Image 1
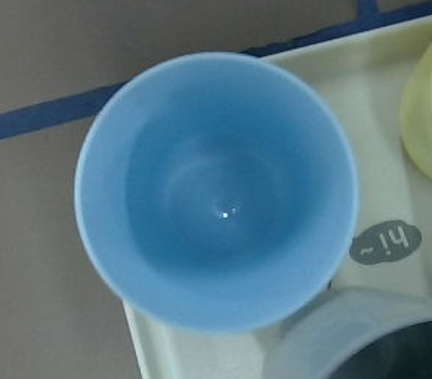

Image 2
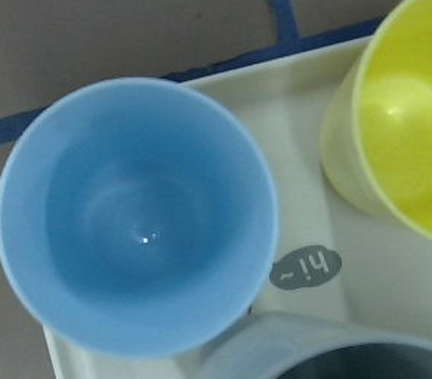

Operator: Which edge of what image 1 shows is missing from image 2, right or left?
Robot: Left.
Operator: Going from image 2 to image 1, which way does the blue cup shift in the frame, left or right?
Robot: Right.
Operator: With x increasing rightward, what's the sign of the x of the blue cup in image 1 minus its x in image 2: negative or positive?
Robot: Positive.
